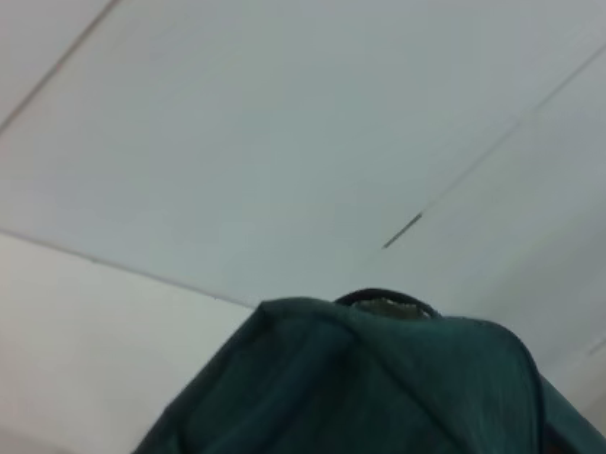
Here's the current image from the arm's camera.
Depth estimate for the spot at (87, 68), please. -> 45.8cm.
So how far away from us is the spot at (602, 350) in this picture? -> 143.9cm.
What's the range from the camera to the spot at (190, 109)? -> 51.7cm.
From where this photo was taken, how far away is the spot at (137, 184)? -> 54.2cm.
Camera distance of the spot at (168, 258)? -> 61.7cm.
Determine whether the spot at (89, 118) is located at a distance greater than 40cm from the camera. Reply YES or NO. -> YES.
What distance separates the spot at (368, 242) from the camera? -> 74.6cm.
